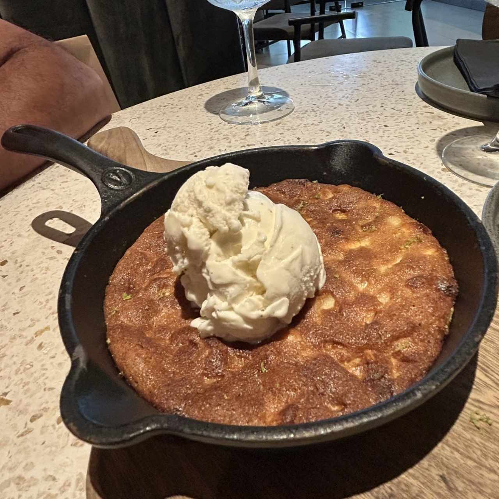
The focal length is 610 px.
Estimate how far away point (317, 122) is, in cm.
45.0
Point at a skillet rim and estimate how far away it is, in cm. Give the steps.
Position in the image: (291, 430)
Edges: (63, 388), (494, 307)
Span in pixels = sqrt((494 - 63)**2 + (388 - 307)**2) = 439 px
True span ~ 14.3 cm
Distance = focal length * true span / span in pixels = 610 * 14.3 / 439 = 19.9 cm
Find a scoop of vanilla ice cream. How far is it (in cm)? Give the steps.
Position in the image: (241, 255)
Edges: (193, 176), (283, 326)
Span in pixels = sqrt((283 - 193)**2 + (326 - 176)**2) = 175 px
True span ~ 7.2 cm
Distance = focal length * true span / span in pixels = 610 * 7.2 / 175 = 25.1 cm
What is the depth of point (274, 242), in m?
0.25
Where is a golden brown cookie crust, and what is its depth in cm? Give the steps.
Position in the image: (319, 342)
Edges: (115, 360), (454, 282)
Span in pixels = sqrt((454 - 115)**2 + (360 - 282)**2) = 348 px
True span ~ 14.4 cm
Distance = focal length * true span / span in pixels = 610 * 14.4 / 348 = 25.2 cm
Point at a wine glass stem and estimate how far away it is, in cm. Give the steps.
Position in the image: (250, 53)
Edges: (246, 10), (255, 97)
Span in pixels = sqrt((255 - 246)**2 + (97 - 10)**2) = 87 px
True span ~ 6.8 cm
Distance = focal length * true span / span in pixels = 610 * 6.8 / 87 = 47.7 cm
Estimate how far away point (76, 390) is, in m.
0.21
